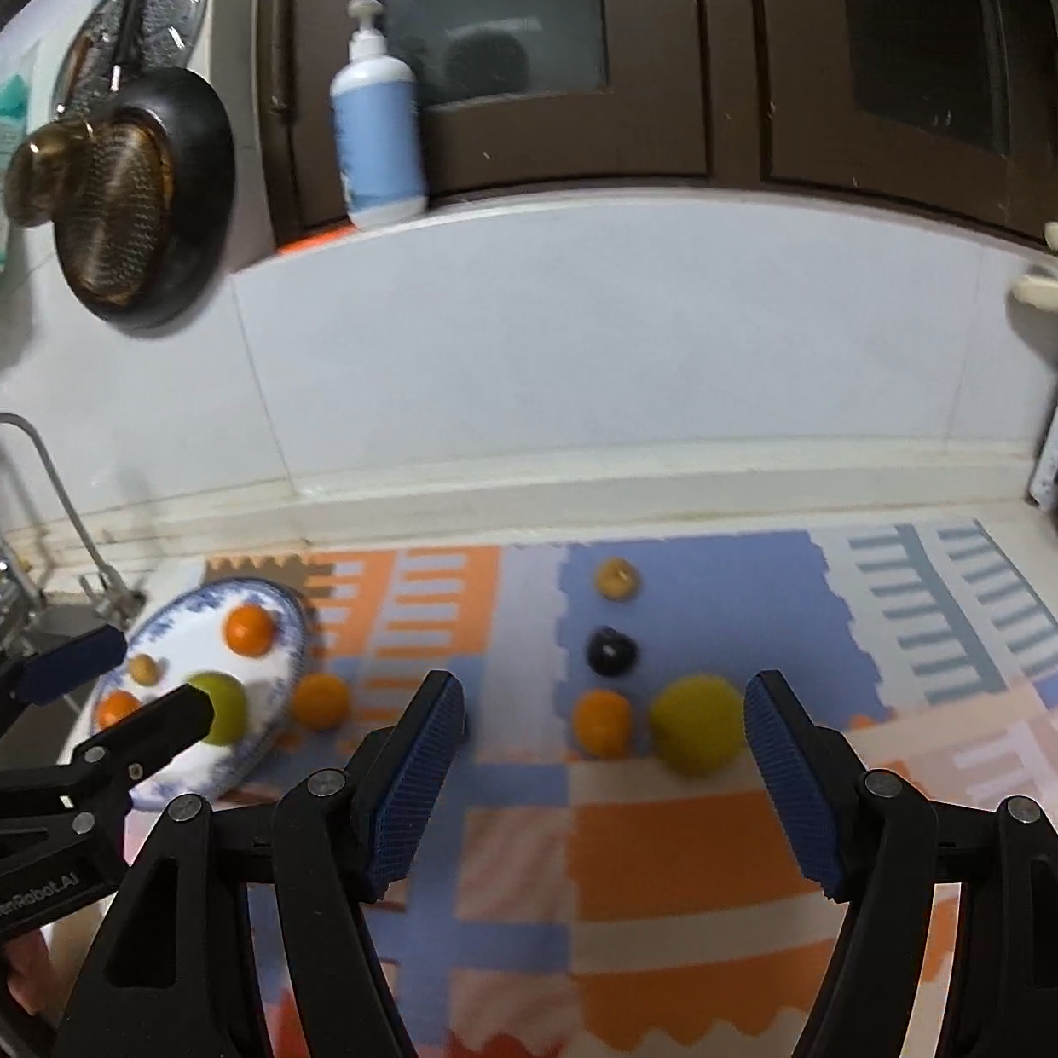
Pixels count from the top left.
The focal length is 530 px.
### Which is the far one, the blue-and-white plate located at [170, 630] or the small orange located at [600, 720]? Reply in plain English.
Comparing how far the blue-and-white plate located at [170, 630] and the small orange located at [600, 720] are from the camera, the farther is the blue-and-white plate.

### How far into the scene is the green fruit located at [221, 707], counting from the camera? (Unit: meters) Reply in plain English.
The estimated depth of the green fruit located at [221, 707] from the camera is 0.24 m.

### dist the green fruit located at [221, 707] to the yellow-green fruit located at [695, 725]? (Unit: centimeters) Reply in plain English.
A straight line from the green fruit located at [221, 707] to the yellow-green fruit located at [695, 725] would be 27 cm long.

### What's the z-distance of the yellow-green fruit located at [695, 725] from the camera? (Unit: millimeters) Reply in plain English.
The yellow-green fruit located at [695, 725] sits 227 mm from the camera.

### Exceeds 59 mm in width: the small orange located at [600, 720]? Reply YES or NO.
NO.

